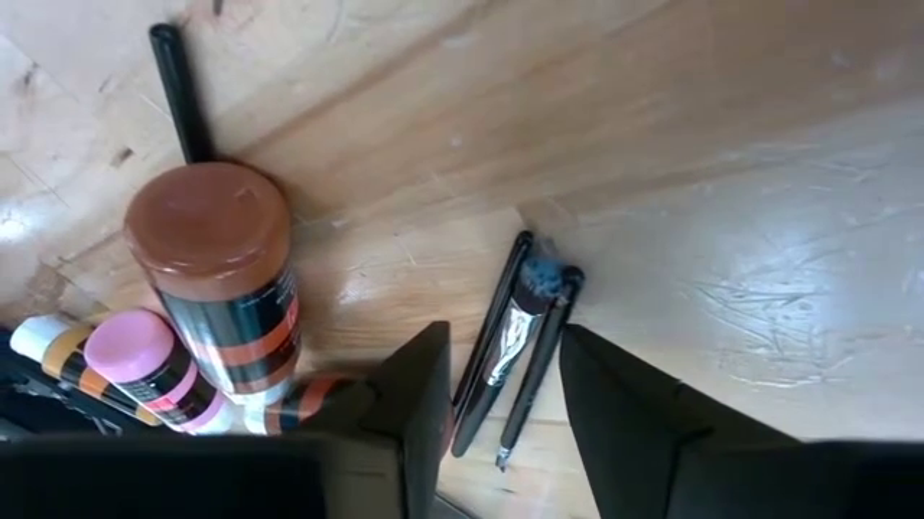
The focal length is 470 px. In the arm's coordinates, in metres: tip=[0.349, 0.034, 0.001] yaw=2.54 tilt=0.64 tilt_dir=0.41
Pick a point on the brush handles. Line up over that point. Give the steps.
Brush handles: at (491, 366)
Spot straight below the gripper: (513, 326)
Error right in the picture ≈ -0.004 m
Error up in the picture ≈ -0.022 m
Picture right, in the arm's axes = (cos(yaw), sin(yaw)) = (cos(2.54), sin(2.54)) = (-0.824, 0.566)
Picture up, in the arm's axes = (-sin(yaw), cos(yaw)) = (-0.566, -0.824)
Move = error right × picture right + error up × picture up = -0.004 × (-0.824, 0.566) + (-0.022) × (-0.566, -0.824) = (0.016, 0.016) m
Goal = tip + move = (0.349, 0.034) + (0.016, 0.016) = (0.365, 0.050) m
Length of the move = √(0.016² + 0.016²) = 0.023 m
Lined up to begin with (within 0.02 m)? 0.023 ≥ 0.02, so no
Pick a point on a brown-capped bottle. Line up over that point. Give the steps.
Brown-capped bottle: at (217, 274)
Spot straight below the gripper: (513, 326)
Error right in the picture ≈ -0.061 m
Error up in the picture ≈ 0.018 m
Picture right, in the arm's axes = (cos(yaw), sin(yaw)) = (cos(2.54), sin(2.54)) = (-0.824, 0.566)
Picture up, in the arm's axes = (-sin(yaw), cos(yaw)) = (-0.566, -0.824)
Move = error right × picture right + error up × picture up = -0.061 × (-0.824, 0.566) + 0.018 × (-0.566, -0.824) = (0.040, -0.049) m
Goal = tip + move = (0.349, 0.034) + (0.040, -0.049) = (0.389, -0.015) m
Length of the move = √(0.040² + (-0.049)²) = 0.063 m
Lined up to begin with (within 0.02 m)? 0.063 ≥ 0.02, so no
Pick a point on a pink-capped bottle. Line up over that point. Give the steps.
Pink-capped bottle: at (137, 359)
Spot straight below the gripper: (513, 326)
Error right in the picture ≈ -0.165 m
Error up in the picture ≈ -0.099 m
Picture right, in the arm's axes = (cos(yaw), sin(yaw)) = (cos(2.54), sin(2.54)) = (-0.824, 0.566)
Picture up, in the arm's axes = (-sin(yaw), cos(yaw)) = (-0.566, -0.824)
Move = error right × picture right + error up × picture up = -0.165 × (-0.824, 0.566) + (-0.099) × (-0.566, -0.824) = (0.192, -0.012) m
Goal = tip + move = (0.349, 0.034) + (0.192, -0.012) = (0.541, 0.022) m
Length of the move = √(0.192² + (-0.012)²) = 0.192 m
Lined up to begin with (within 0.02 m)? 0.192 ≥ 0.02, so no
